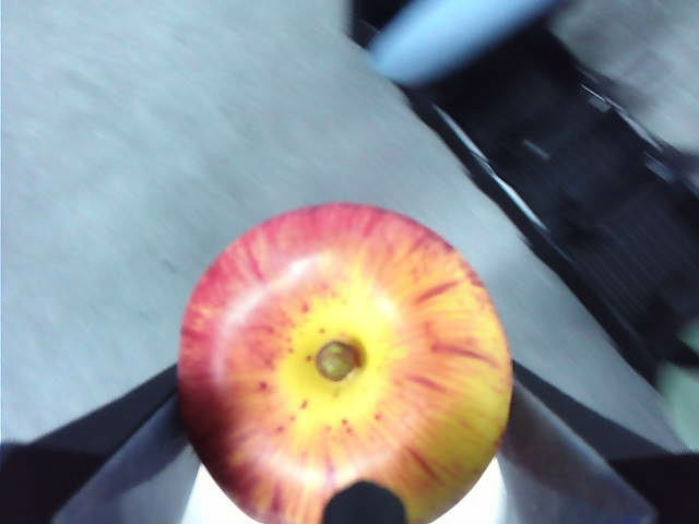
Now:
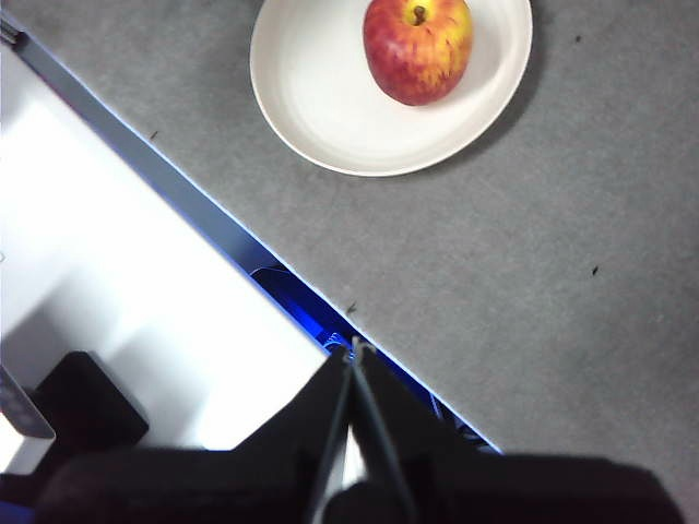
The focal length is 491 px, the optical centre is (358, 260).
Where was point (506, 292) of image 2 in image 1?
out of view
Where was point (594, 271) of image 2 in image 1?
out of view
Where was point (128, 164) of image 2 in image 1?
out of view
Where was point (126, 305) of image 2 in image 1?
out of view
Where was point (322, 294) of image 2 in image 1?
out of view
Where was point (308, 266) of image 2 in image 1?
out of view
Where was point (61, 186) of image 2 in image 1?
out of view
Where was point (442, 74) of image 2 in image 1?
out of view
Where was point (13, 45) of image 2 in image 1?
out of view
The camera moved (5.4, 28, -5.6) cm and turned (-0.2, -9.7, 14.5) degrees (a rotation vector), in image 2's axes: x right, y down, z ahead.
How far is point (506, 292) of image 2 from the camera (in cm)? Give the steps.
Match in image 1: out of view, so can't triangulate
Estimated depth ≈ 33.1 cm
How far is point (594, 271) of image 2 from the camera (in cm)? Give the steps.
Match in image 1: out of view, so can't triangulate
Estimated depth ≈ 32.2 cm
